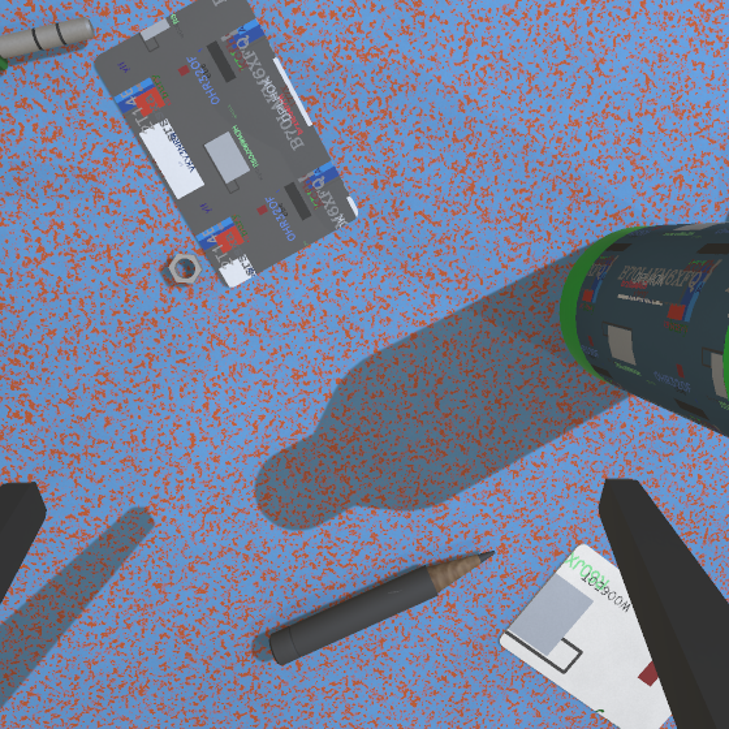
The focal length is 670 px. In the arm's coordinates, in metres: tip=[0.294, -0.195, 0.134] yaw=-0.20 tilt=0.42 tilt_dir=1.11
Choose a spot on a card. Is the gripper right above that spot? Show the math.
Card: at (228, 136)
Where the gripper would land: (306, 362)
Error right in the picture ≈ -0.024 m
Error up in the picture ≈ 0.079 m
Picture right, in the arm's axes = (cos(yaw), sin(yaw)) = (cos(-0.20), sin(-0.20)) = (0.980, -0.199)
Picture up, in the arm's axes = (-sin(yaw), cos(yaw)) = (0.199, 0.980)
Move = error right × picture right + error up × picture up = -0.024 × (0.980, -0.199) + 0.079 × (0.199, 0.980) = (-0.008, 0.082) m
New position = tip + move = (0.294, -0.195) + (-0.008, 0.082) = (0.286, -0.113) m
Length of the move = √((-0.008)² + 0.082²) = 0.082 m
Lined up (within 0.02 m)? 0.082 ≥ 0.02, so no
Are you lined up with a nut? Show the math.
Nut: at (176, 272)
Where the gripper would land: (306, 362)
Error right in the picture ≈ -0.043 m
Error up in the picture ≈ 0.033 m
Picture right, in the arm's axes = (cos(yaw), sin(yaw)) = (cos(-0.20), sin(-0.20)) = (0.980, -0.199)
Picture up, in the arm's axes = (-sin(yaw), cos(yaw)) = (0.199, 0.980)
Move = error right × picture right + error up × picture up = -0.043 × (0.980, -0.199) + 0.033 × (0.199, 0.980) = (-0.036, 0.041) m
New position = tip + move = (0.294, -0.195) + (-0.036, 0.041) = (0.258, -0.154) m
Length of the move = √((-0.036)² + 0.041²) = 0.055 m
Lined up (within 0.02 m)? 0.055 ≥ 0.02, so no
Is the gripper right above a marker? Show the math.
Marker: at (369, 608)
Where the gripper would land: (306, 362)
Error right in the picture ≈ 0.021 m
Error up in the picture ≈ -0.093 m
Picture right, in the arm's axes = (cos(yaw), sin(yaw)) = (cos(-0.20), sin(-0.20)) = (0.980, -0.199)
Picture up, in the arm's axes = (-sin(yaw), cos(yaw)) = (0.199, 0.980)
Move = error right × picture right + error up × picture up = 0.021 × (0.980, -0.199) + (-0.093) × (0.199, 0.980) = (0.002, -0.095) m
New position = tip + move = (0.294, -0.195) + (0.002, -0.095) = (0.296, -0.290) m
Length of the move = √(0.002² + (-0.095)²) = 0.095 m
Lined up (within 0.02 m)? 0.095 ≥ 0.02, so no
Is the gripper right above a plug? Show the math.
Plug: at (44, 38)
Where the gripper would land: (306, 362)
Error right in the picture ≈ -0.079 m
Error up in the picture ≈ 0.106 m
Picture right, in the arm's axes = (cos(yaw), sin(yaw)) = (cos(-0.20), sin(-0.20)) = (0.980, -0.199)
Picture up, in the arm's axes = (-sin(yaw), cos(yaw)) = (0.199, 0.980)
Move = error right × picture right + error up × picture up = -0.079 × (0.980, -0.199) + 0.106 × (0.199, 0.980) = (-0.056, 0.120) m
New position = tip + move = (0.294, -0.195) + (-0.056, 0.120) = (0.238, -0.075) m
Length of the move = √((-0.056)² + 0.120²) = 0.132 m
Lined up (within 0.02 m)? 0.132 ≥ 0.02, so no
